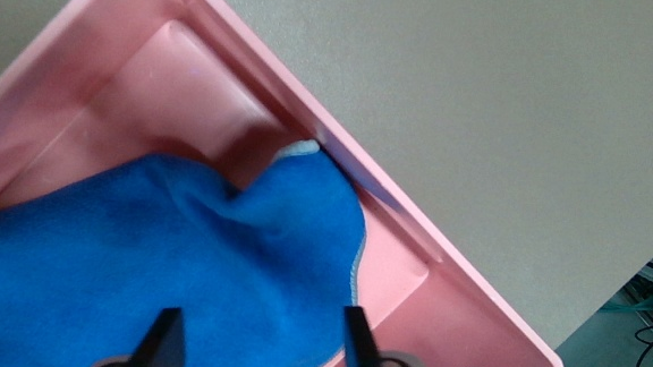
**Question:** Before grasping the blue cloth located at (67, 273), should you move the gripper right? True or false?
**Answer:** false

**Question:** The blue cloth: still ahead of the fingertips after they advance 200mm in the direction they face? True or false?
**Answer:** false

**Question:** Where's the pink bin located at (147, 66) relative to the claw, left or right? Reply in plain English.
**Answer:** Left for the pink bin.

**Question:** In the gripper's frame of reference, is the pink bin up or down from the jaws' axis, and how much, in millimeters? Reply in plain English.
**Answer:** Moving 103mm up aligns it.

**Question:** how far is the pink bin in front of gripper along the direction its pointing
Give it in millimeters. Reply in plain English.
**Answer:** Roughly 74mm.

